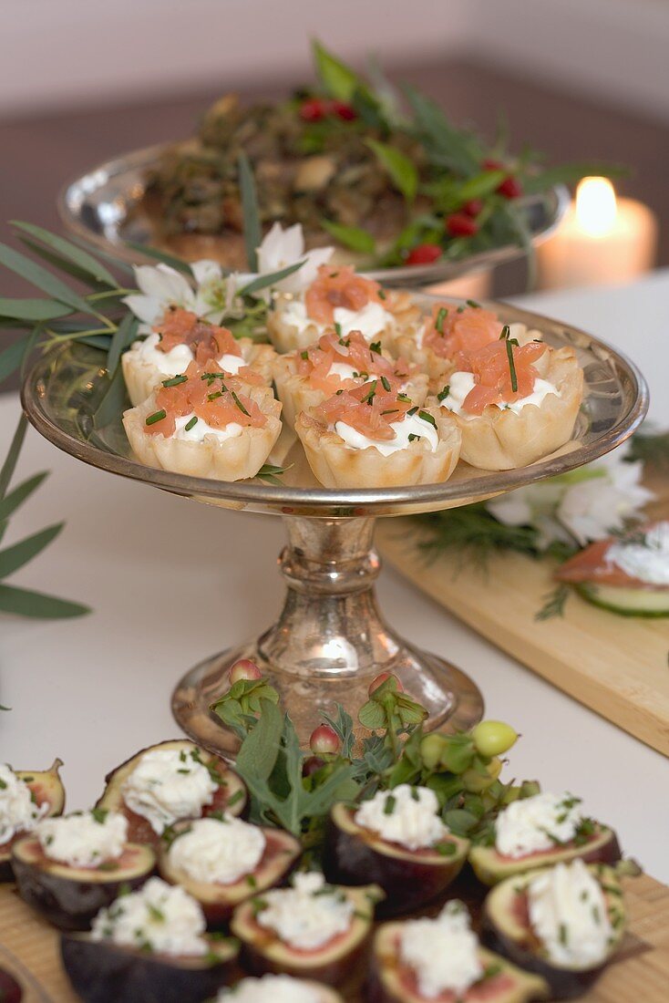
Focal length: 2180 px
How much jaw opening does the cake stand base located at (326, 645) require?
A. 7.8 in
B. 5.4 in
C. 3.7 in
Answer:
C.
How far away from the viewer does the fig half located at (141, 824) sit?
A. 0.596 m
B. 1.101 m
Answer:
A.
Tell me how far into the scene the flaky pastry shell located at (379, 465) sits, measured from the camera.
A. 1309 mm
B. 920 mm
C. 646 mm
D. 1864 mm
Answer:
C.
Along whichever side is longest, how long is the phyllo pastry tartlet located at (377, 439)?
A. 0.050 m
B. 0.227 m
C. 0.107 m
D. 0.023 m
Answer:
A.
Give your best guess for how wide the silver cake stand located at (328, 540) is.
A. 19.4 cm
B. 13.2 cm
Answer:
A.
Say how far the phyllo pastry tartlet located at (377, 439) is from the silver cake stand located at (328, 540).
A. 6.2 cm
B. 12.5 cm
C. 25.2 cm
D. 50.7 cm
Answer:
A.
